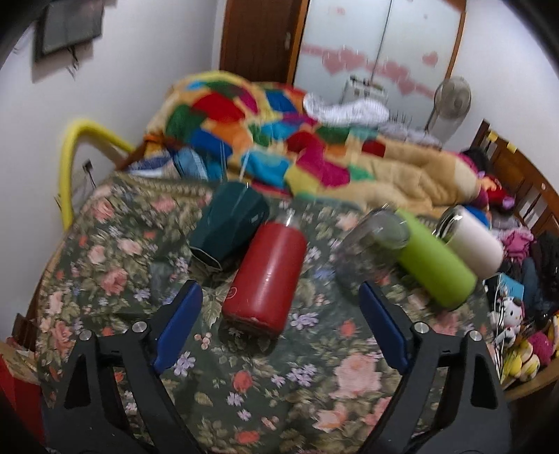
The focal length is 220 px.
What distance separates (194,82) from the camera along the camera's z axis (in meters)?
0.634

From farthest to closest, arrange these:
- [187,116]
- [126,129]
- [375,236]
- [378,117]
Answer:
[126,129] > [378,117] > [187,116] > [375,236]

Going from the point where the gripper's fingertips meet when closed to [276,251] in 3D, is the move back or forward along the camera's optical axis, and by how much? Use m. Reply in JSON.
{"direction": "forward", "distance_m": 0.075}

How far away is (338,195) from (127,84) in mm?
1465

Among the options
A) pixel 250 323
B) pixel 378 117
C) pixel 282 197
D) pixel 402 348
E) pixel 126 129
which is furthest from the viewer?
pixel 126 129

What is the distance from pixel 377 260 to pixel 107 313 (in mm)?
351

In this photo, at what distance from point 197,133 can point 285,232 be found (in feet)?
1.509

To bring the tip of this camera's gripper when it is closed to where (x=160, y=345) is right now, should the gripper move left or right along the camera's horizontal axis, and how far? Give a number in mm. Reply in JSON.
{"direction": "left", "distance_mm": 42}

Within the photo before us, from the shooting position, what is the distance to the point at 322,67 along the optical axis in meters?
1.566

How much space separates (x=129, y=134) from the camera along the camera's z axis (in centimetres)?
111.9

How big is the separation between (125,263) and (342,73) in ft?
6.968

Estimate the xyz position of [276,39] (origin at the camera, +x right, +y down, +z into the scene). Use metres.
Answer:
(-0.043, -2.127, 1.788)

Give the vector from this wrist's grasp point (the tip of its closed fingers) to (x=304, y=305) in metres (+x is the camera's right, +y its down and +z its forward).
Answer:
(0.027, 0.054, 0.096)

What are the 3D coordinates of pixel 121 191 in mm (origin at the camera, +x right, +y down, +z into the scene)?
(-363, -76, 388)

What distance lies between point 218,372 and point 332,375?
4.52 inches

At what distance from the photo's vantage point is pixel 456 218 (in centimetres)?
25.1

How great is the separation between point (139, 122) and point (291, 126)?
4.068 feet

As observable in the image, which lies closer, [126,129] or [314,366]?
[314,366]

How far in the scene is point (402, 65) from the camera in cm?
135.5

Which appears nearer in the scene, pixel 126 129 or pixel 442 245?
pixel 442 245

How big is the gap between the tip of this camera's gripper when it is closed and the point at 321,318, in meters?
0.119

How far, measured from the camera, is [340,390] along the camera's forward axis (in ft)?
0.540

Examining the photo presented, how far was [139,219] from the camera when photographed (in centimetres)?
35.2

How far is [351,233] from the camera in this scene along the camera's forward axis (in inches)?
9.40

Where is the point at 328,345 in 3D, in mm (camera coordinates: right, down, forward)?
(51, 127, 197)

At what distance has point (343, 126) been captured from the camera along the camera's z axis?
731 mm

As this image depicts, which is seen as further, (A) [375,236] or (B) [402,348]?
(A) [375,236]
